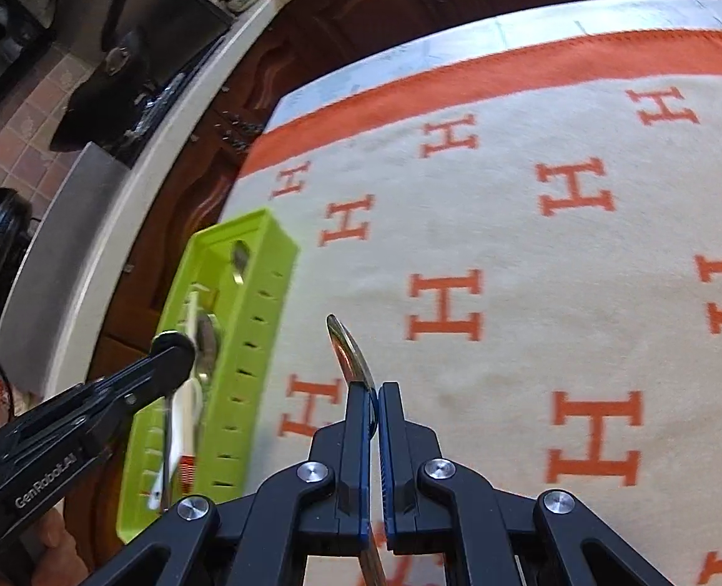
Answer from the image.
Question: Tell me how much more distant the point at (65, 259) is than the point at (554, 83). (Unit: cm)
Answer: 15.1 cm.

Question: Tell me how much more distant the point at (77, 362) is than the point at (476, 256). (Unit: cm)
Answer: 13.5 cm.

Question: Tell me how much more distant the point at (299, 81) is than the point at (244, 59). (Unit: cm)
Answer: 14.3 cm.

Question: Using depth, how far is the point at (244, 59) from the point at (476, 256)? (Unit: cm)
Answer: 67.8 cm.

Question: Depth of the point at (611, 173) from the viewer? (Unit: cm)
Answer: 19.6 cm.

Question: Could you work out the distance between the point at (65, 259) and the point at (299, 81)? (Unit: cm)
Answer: 63.4 cm.

